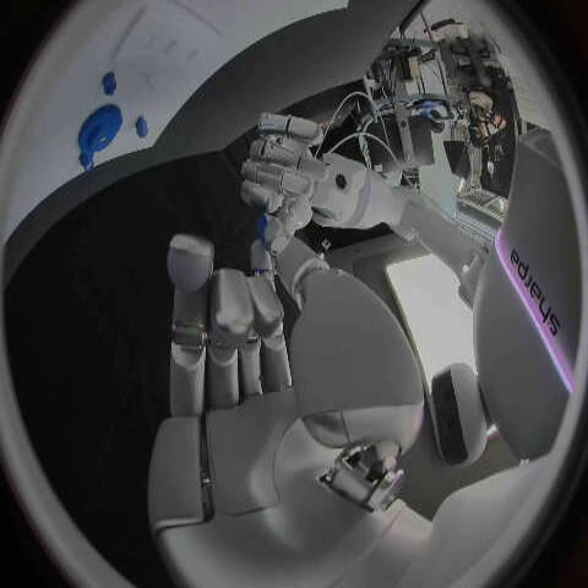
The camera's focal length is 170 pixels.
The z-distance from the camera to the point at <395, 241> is 213.0 centimetres.
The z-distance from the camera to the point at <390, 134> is 79.9 centimetres.
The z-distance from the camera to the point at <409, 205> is 34.1 centimetres.
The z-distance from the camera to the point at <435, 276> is 148.6 centimetres.
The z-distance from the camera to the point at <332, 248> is 268.8 centimetres.
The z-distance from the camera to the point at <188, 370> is 6.7 centimetres.
